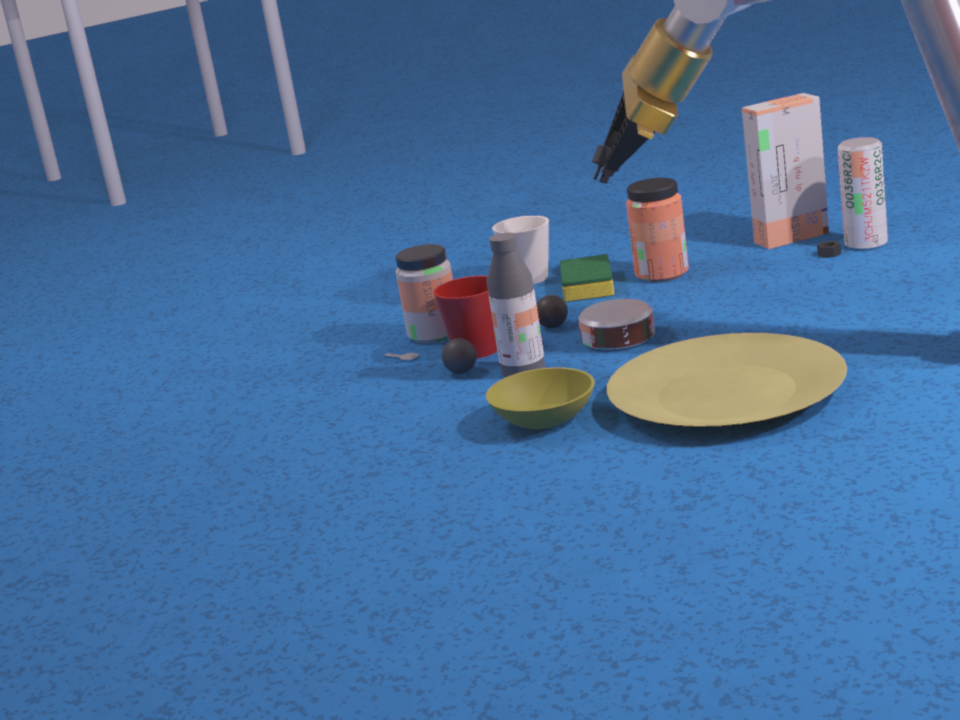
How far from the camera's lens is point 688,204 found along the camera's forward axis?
7.249 ft

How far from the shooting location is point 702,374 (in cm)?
158.4

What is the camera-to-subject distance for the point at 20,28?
2.993 meters

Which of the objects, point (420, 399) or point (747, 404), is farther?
point (420, 399)

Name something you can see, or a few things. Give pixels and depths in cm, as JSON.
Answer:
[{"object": "plate", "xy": [726, 379], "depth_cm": 156.1}, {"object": "jar", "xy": [420, 288], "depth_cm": 178.8}]

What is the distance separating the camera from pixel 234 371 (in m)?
1.830

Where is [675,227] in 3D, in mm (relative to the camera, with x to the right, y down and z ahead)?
(243, -165, 1875)

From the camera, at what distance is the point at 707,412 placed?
1490mm

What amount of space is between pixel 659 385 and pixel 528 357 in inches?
6.38

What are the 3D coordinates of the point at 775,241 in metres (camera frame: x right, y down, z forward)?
(0.383, -0.154, 1.955)

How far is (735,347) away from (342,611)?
22.97 inches

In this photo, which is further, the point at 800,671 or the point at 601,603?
the point at 601,603

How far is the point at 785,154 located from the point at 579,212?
0.416 meters

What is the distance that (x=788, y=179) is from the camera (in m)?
1.935

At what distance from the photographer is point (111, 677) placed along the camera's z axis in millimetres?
1196

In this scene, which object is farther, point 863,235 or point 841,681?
point 863,235

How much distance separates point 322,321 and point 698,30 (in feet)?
2.051

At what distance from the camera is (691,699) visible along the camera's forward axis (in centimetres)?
104.7
